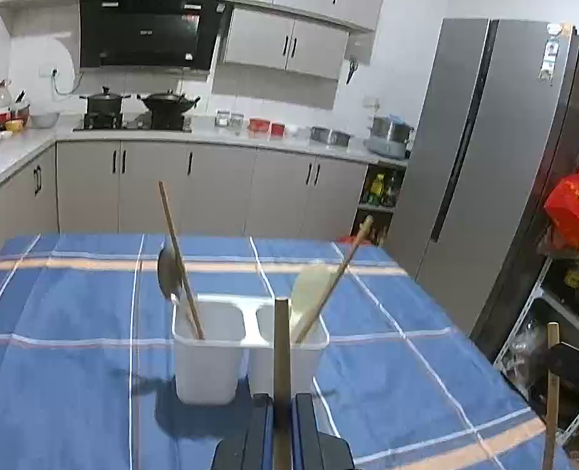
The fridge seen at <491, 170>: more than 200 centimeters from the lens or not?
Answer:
No.
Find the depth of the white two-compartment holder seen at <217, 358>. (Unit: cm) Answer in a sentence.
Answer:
From where the picture was taken, the white two-compartment holder seen at <217, 358> is about 34.3 centimeters away.
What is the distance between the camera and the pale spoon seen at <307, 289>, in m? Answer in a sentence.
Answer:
The pale spoon seen at <307, 289> is at a depth of 0.417 meters.
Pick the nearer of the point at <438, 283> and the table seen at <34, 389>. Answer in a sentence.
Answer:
Between the point at <438, 283> and the table seen at <34, 389>, the one closer to the camera is the table seen at <34, 389>.
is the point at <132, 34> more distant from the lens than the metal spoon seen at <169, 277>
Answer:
Yes.
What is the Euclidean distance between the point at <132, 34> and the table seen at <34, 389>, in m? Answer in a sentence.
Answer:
The table seen at <34, 389> lies at a distance from the point at <132, 34> of about 2.396 meters.
